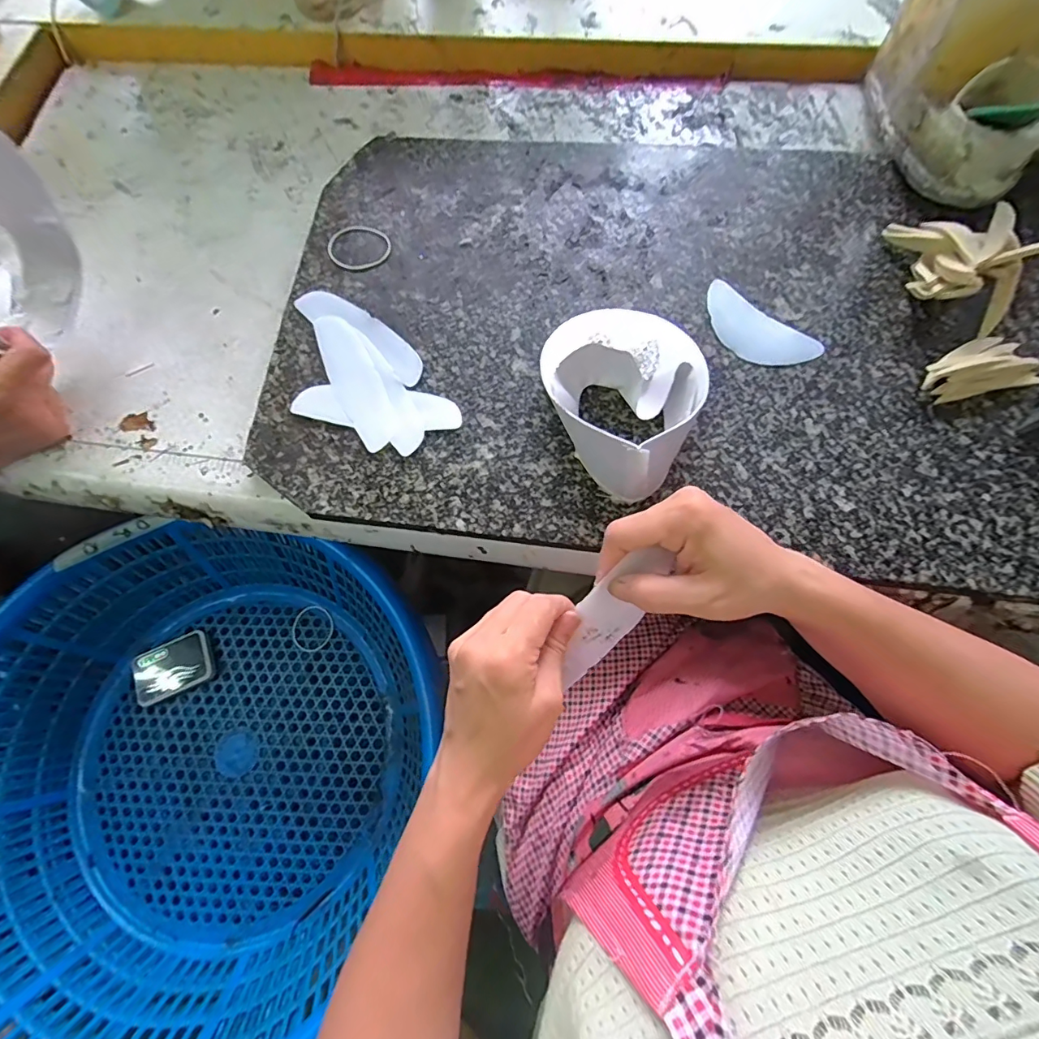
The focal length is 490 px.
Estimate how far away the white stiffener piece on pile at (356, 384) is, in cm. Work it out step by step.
Endpoints: (335, 316), (377, 452)
Real size ~ 11.7 cm
Size in the image = sqrt((377 - 335)**2 + (452 - 316)**2) = 142 px
Distance = focal length * real size / size in the image = 490 * 11.7 / 142 = 40.4 cm
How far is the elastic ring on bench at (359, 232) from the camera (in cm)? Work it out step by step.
Endpoints: (325, 248), (392, 248)
Real size ~ 6.0 cm
Size in the image = 392 - 325 = 67 px
Distance = focal length * real size / size in the image = 490 * 6.0 / 67 = 43.9 cm
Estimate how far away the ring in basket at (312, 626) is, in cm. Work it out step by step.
Endpoints: (312, 605), (312, 653)
Real size ~ 6.3 cm
Size in the image = 653 - 605 = 48 px
Distance = focal length * real size / size in the image = 490 * 6.3 / 48 = 64.3 cm
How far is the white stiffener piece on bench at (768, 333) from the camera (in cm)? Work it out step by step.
Endpoints: (709, 285), (821, 356)
Real size ~ 10.7 cm
Size in the image = sqrt((821 - 709)**2 + (356 - 285)**2) = 133 px
Distance = focal length * real size / size in the image = 490 * 10.7 / 133 = 39.4 cm
